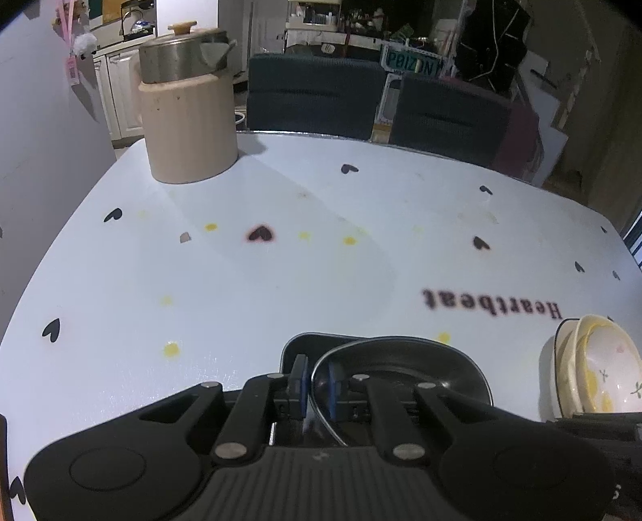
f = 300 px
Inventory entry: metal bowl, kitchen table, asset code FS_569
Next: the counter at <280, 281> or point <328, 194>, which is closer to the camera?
The counter at <280, 281>.
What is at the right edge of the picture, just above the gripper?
A stack of bowls
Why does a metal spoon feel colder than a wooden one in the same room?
Metal conducts heat away from your hand faster than wood does.
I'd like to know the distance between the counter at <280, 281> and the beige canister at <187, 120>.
Approximately 24.8 cm.
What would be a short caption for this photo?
Robot gripper above a heart-patterned table
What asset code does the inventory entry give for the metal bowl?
The asset code given for the metal bowl is FS_569.
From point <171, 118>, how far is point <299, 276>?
Approximately 26.5 cm.
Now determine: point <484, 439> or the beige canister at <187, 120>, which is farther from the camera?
The beige canister at <187, 120>.
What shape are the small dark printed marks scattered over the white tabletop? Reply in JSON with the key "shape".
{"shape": "heart"}
